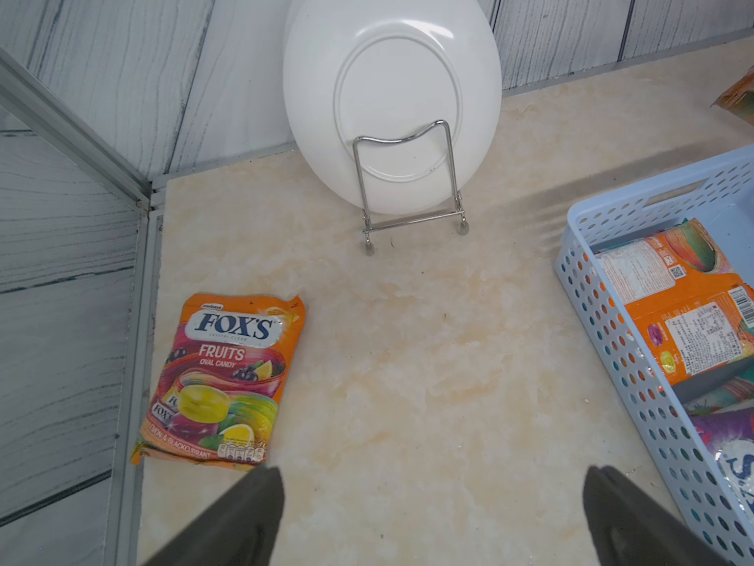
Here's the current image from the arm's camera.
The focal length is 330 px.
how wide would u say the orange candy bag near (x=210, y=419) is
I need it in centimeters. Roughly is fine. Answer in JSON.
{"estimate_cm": 12}
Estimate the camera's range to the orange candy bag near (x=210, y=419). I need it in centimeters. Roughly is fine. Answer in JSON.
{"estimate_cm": 30}
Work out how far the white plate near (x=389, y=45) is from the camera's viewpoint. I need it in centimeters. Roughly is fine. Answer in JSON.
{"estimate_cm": 26}
